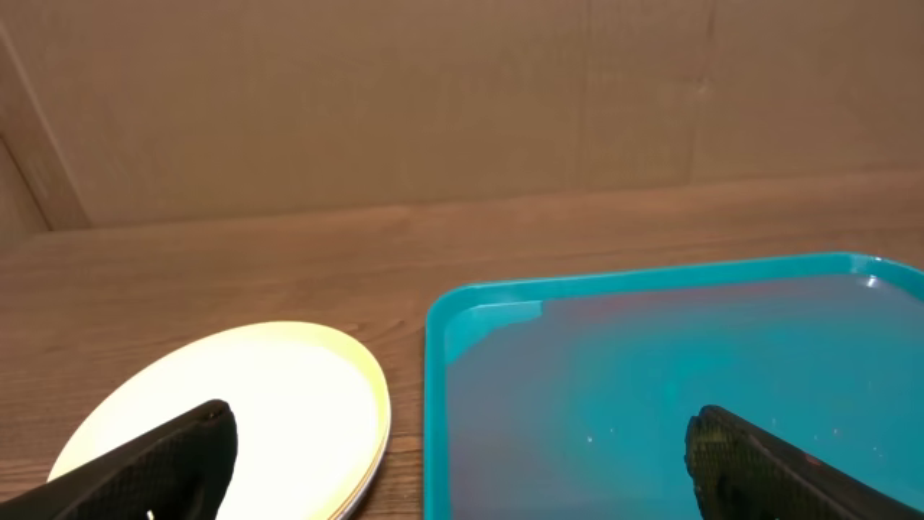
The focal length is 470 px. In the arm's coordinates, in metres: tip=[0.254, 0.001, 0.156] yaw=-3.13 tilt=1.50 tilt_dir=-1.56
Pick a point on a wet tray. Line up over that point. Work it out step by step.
Wet tray: pixel (579, 361)
Spot straight below the gripper: below the image
Gap right in the image ~ 0.076 m
Gap up in the image ~ 0.194 m
Image right, in the arm's axes = (cos(yaw), sin(yaw)) = (cos(-3.13), sin(-3.13)) = (-1.000, -0.012)
Image up, in the arm's axes = (-sin(yaw), cos(yaw)) = (0.012, -1.000)
Move = gap right * image right + gap up * image up = 0.076 * (-1.000, -0.012) + 0.194 * (0.012, -1.000) = (-0.074, -0.195) m
New position = tip + move = (0.254, 0.001) + (-0.074, -0.195) = (0.180, -0.194) m
Distance to move = sqrt((-0.074)**2 + (-0.195)**2) = 0.209 m
Already lined up (within 0.02 m)? 0.209 >= 0.02, so no
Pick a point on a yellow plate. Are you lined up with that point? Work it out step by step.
Yellow plate: pixel (296, 376)
Spot straight below the gripper: below the image
Gap right in the image ~ -0.129 m
Gap up in the image ~ 0.185 m
Image right, in the arm's axes = (cos(yaw), sin(yaw)) = (cos(-3.13), sin(-3.13)) = (-1.000, -0.012)
Image up, in the arm's axes = (-sin(yaw), cos(yaw)) = (0.012, -1.000)
Move = gap right * image right + gap up * image up = -0.129 * (-1.000, -0.012) + 0.185 * (0.012, -1.000) = (0.131, -0.183) m
New position = tip + move = (0.254, 0.001) + (0.131, -0.183) = (0.385, -0.182) m
Distance to move = sqrt(0.131**2 + (-0.183)**2) = 0.225 m
Lined up (within 0.02 m)? 0.225 >= 0.02, so no
